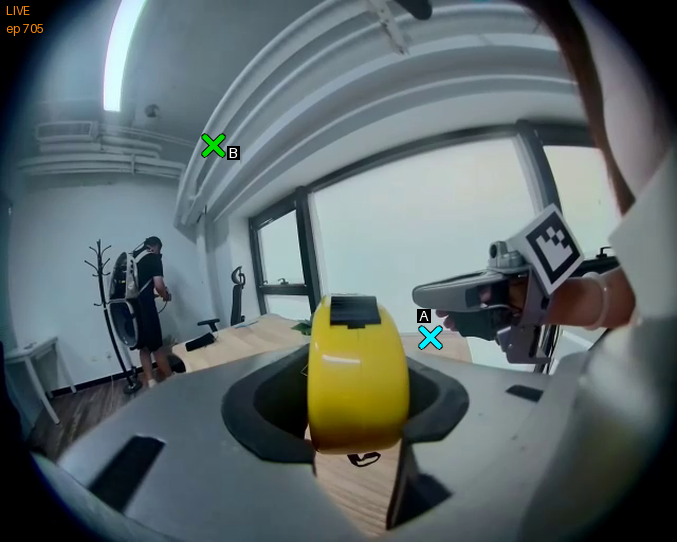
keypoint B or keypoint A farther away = Keypoint B
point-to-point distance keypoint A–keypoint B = 68.1 in
